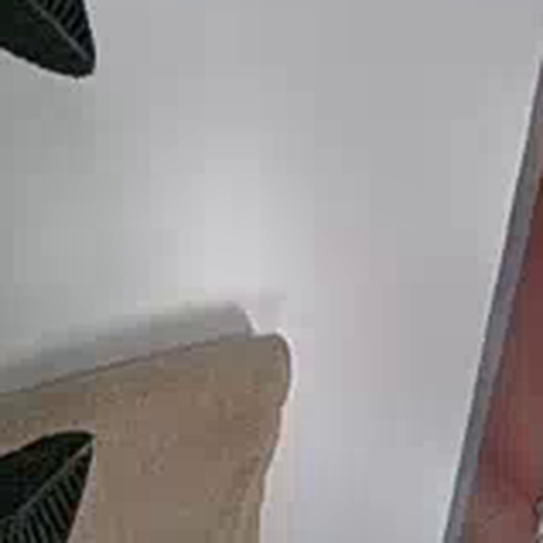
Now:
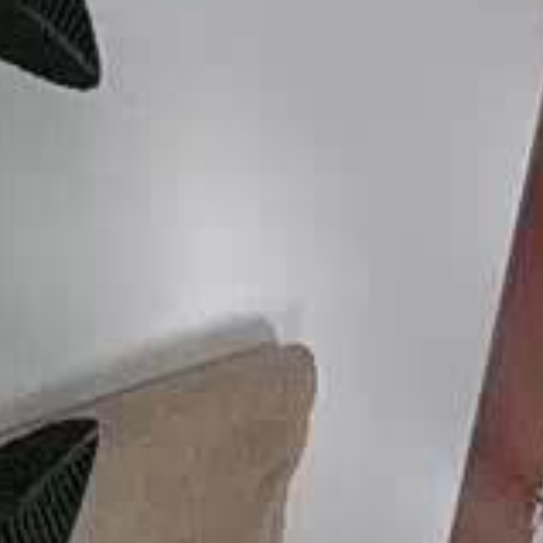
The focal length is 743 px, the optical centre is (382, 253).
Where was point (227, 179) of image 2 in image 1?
[197, 156]
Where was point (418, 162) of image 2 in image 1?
[406, 146]
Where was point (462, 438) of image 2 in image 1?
[457, 439]
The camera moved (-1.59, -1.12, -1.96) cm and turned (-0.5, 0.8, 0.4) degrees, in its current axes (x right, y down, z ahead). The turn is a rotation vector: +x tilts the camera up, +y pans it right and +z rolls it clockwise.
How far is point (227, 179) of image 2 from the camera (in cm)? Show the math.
Same point in image 1: (197, 156)
Lens distortion: small
Without the rotation = (197, 156) rotated by (0.5, -0.8, -0.4) degrees = (185, 150)
Shift in x = 185 - 227 = -42 px
Pixels from centre = 185 - 382 = -197 px
Depth = (focal length * move right - pixels from centre * move ahead) / shift = (743 * (-1.59) - (-197) * (-1.96)) / (-42) = (-1181.37 - 386.12) / (-42) = -1567.49 / (-42) = 37.3 cm
